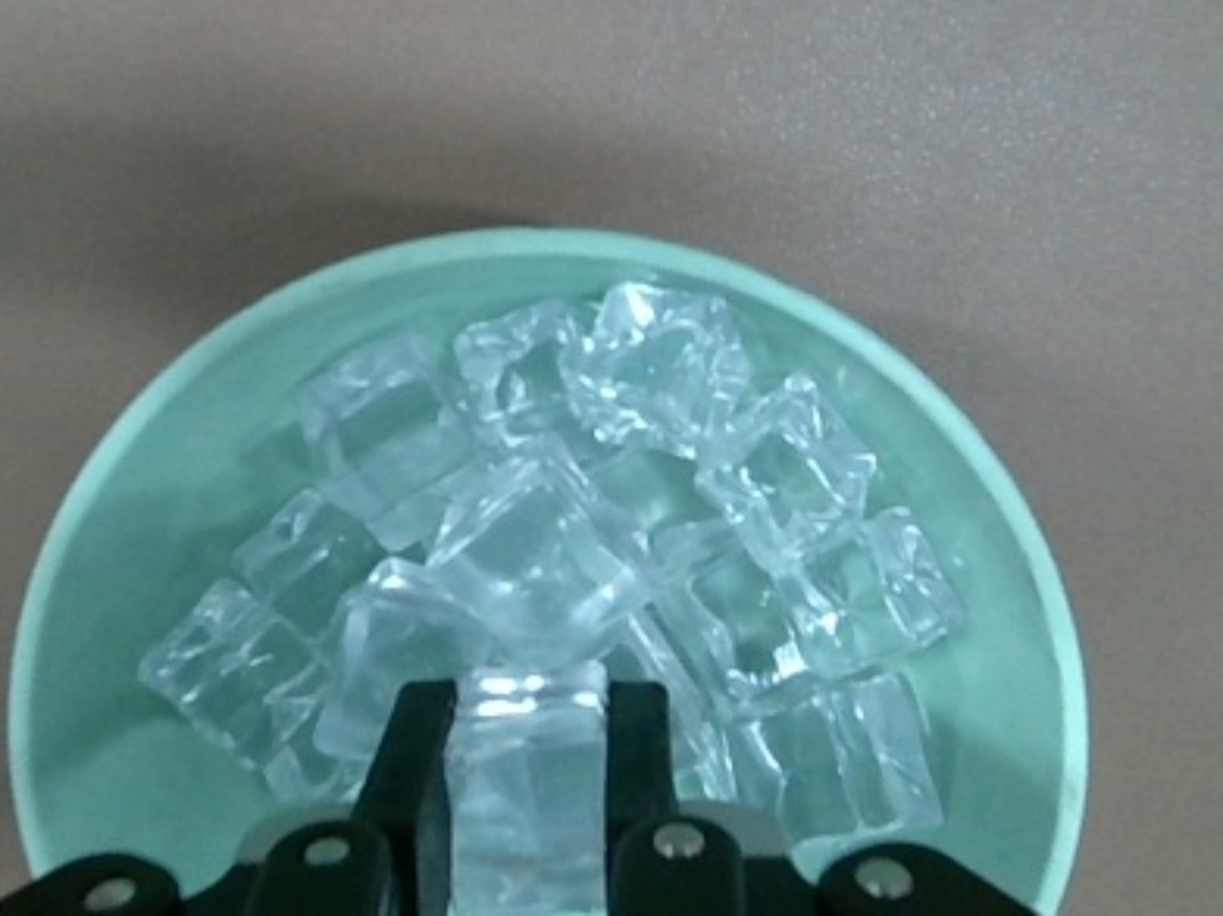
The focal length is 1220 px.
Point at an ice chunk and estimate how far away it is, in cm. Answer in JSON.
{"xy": [545, 564], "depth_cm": 17.3}
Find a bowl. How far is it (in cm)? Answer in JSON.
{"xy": [204, 454], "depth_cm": 16.7}
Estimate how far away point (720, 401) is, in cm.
16.7
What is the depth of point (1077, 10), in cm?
18.9
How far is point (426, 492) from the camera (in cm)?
17.4
